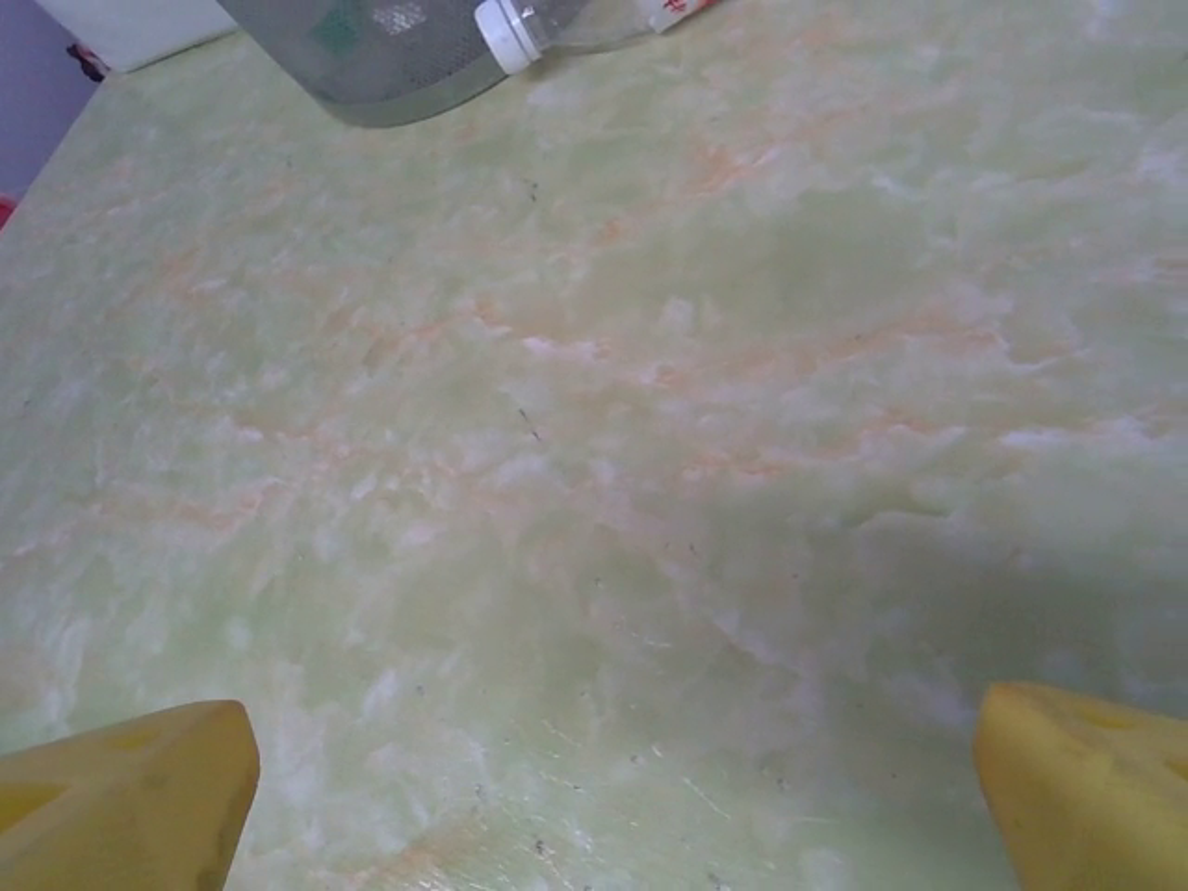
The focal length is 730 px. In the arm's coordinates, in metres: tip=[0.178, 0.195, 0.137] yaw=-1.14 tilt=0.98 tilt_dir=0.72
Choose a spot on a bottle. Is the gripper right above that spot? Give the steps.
Bottle: at (522, 28)
Going straight down, the gripper lands at: (796, 775)
Error right in the image ≈ -0.071 m
Error up in the image ≈ 0.309 m
Image right, in the arm's axes = (cos(yaw), sin(yaw)) = (cos(-1.14), sin(-1.14)) = (0.418, -0.909)
Image up, in the arm's axes = (-sin(yaw), cos(yaw)) = (0.909, 0.418)
Move = error right × image right + error up × image up = -0.071 × (0.418, -0.909) + 0.309 × (0.909, 0.418) = (0.251, 0.194) m
New position = tip + move = (0.178, 0.195) + (0.251, 0.194) = (0.429, 0.389) m
Distance to move = √(0.251² + 0.194²) = 0.317 m
Lined up (within 0.02 m)? 0.317 ≥ 0.02, so no
